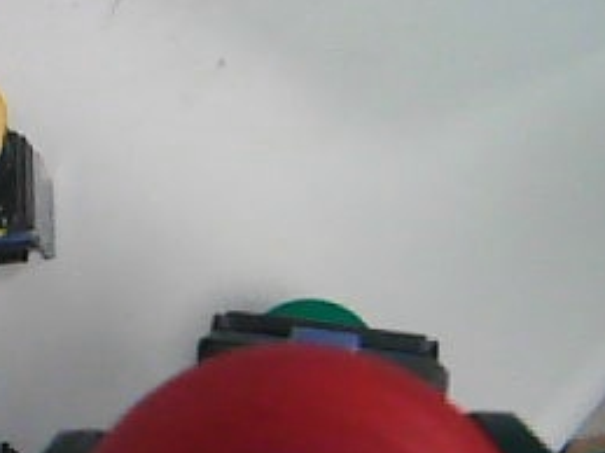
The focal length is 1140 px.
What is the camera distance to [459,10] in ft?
1.387

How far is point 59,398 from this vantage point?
37.5 centimetres

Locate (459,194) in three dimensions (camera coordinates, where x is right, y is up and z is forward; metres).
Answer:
(0.054, 0.011, 0.392)

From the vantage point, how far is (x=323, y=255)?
1.272ft

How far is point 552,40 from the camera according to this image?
414 millimetres

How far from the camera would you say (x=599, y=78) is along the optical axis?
1.331ft

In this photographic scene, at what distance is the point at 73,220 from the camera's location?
1.319 feet

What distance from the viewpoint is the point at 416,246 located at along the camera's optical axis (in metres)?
0.386

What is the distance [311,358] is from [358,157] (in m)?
0.307

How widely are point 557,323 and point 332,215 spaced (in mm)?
83

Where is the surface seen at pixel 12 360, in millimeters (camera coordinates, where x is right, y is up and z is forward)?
(-96, -44, 381)

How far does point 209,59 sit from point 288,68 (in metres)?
0.030

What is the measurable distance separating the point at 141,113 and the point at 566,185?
0.154m

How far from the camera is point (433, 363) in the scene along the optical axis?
0.304m

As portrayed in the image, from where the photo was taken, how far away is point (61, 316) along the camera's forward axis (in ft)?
1.269

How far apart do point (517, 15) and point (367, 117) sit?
0.069 m

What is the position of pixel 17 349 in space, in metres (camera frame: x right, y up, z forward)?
(-0.095, -0.041, 0.383)
